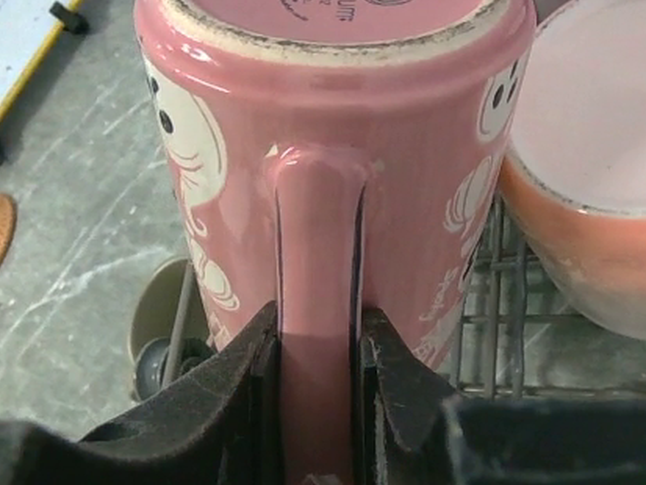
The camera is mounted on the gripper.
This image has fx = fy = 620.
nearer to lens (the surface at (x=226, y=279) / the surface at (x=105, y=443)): the surface at (x=105, y=443)
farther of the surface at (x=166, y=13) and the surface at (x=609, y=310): the surface at (x=609, y=310)
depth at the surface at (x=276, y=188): 112 millimeters
